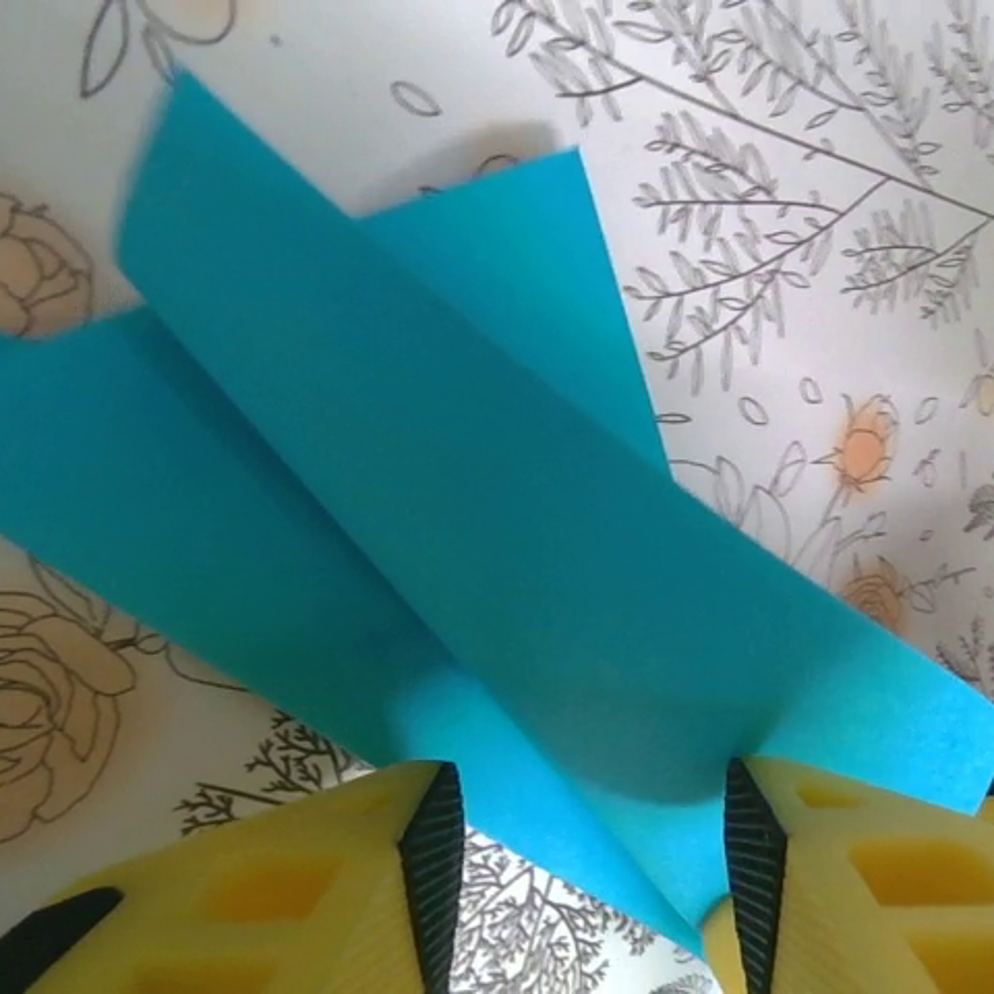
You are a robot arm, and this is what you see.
Euclidean distance to the peach rose at (13, 688) from fingertips:
61 millimetres
camera depth of the part-folded teal paper sheet at (485, 460):
90 millimetres
fingertip centering move for the part-folded teal paper sheet at (485, 460):
left 12 millimetres; up 36 millimetres
